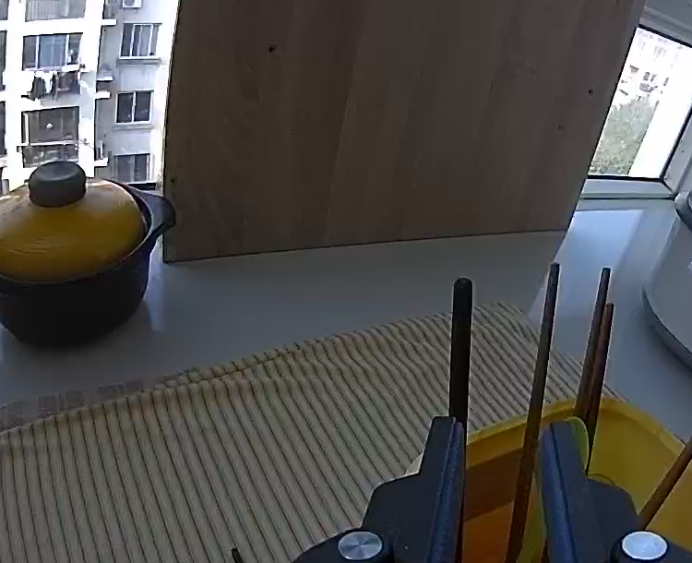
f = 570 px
depth from camera for the surface at (195, 357)
(in metres)

0.443

depth from camera for the wooden board @ (395, 61)
(in metres)

0.525

depth from camera for the yellow-lidded pot @ (63, 256)
(in metres)

0.382

depth from camera for the surface at (113, 218)
(in metres)

0.423

depth from camera for the surface at (600, 28)
(in metres)

0.593

depth from camera for the yellow container @ (690, 496)
(in metres)

0.220

Give me the depth of the surface at (471, 271). (in metres)

0.621

